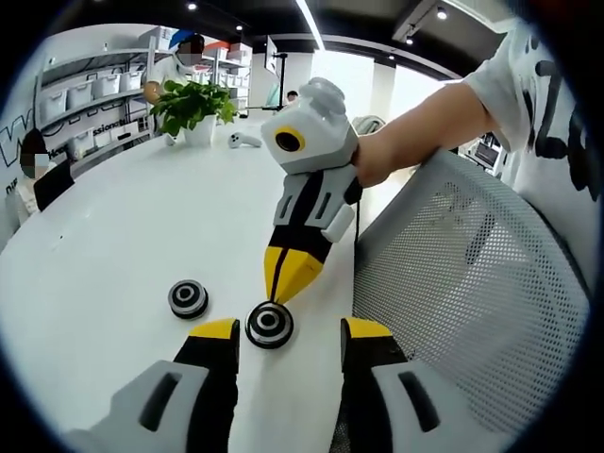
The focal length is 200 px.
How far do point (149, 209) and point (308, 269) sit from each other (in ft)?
1.13

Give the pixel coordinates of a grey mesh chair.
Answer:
[452,264]

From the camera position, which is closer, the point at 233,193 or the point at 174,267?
the point at 174,267

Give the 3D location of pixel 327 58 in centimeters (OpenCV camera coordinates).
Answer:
(73.9, -428.6, 361.4)

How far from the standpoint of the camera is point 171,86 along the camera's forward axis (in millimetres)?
513

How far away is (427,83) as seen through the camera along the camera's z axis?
127.89 inches

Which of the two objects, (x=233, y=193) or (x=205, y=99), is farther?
(x=205, y=99)

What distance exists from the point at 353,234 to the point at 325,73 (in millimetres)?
5315

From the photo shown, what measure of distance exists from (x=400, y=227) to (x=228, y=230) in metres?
0.24

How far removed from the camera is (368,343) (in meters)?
0.08

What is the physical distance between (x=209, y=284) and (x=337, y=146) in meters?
0.19

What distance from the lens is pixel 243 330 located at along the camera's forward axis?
0.17m

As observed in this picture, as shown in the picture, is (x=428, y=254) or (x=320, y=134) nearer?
(x=320, y=134)

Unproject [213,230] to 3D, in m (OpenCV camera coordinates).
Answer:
(-0.127, 0.001, 0.283)

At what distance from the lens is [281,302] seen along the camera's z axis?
0.510ft

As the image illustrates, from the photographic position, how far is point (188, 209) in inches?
12.75

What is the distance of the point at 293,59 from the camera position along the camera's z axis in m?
3.75

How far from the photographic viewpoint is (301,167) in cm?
18.7
